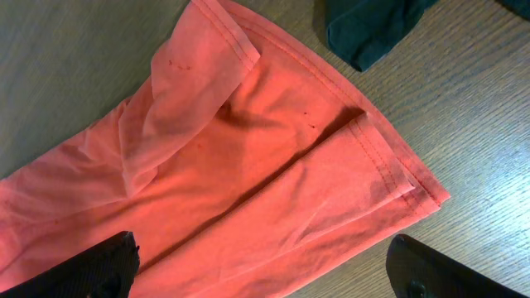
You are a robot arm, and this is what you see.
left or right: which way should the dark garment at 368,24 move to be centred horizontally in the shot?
left
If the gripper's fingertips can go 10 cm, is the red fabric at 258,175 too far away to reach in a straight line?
Yes
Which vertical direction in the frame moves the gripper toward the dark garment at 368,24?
up
